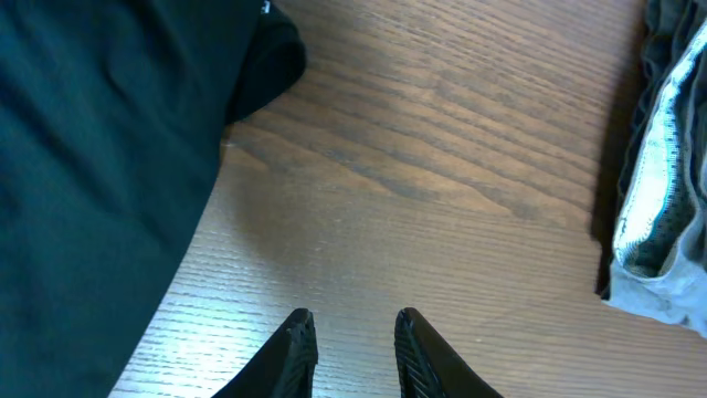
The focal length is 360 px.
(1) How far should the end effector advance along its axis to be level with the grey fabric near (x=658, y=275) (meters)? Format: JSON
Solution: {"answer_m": 0.111}
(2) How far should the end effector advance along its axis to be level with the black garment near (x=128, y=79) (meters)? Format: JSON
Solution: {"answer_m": 0.098}
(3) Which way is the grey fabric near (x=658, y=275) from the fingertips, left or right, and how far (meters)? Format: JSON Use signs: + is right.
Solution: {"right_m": 0.193}
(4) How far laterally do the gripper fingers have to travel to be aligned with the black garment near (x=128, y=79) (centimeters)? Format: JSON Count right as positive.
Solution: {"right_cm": -10.3}
